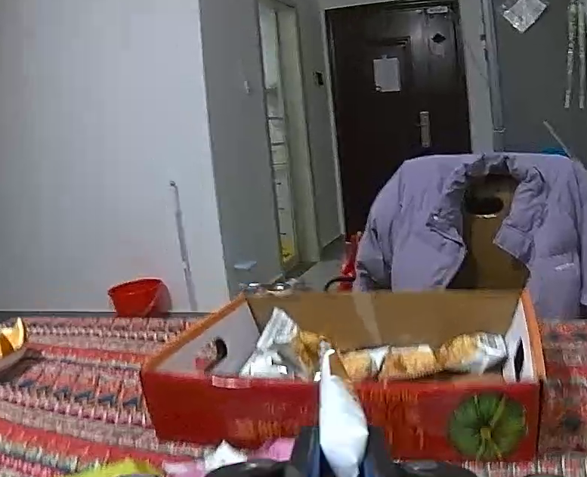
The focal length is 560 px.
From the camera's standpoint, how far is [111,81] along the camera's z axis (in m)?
3.030

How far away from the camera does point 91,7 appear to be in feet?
9.804

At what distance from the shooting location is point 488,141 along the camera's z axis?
4.499 m

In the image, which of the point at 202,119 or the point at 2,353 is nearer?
the point at 2,353

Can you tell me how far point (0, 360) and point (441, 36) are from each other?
14.816 feet

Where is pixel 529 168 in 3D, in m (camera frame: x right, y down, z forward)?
(0.514, -0.163, 1.159)

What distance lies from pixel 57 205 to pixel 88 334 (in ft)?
9.288

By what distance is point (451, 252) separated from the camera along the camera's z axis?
4.009 ft

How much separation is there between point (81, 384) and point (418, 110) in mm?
4429

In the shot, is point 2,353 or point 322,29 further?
point 322,29

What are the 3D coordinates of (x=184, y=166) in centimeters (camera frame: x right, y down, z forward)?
(-58.7, -39.2, 299.0)

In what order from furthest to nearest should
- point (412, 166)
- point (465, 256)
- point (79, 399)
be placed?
1. point (412, 166)
2. point (465, 256)
3. point (79, 399)

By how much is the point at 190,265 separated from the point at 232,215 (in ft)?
1.194

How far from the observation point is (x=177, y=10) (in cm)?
281.7

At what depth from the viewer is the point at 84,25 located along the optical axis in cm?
302.2

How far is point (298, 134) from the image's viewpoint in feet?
14.039

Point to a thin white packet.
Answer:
(340, 426)

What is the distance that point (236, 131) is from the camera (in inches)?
127.56
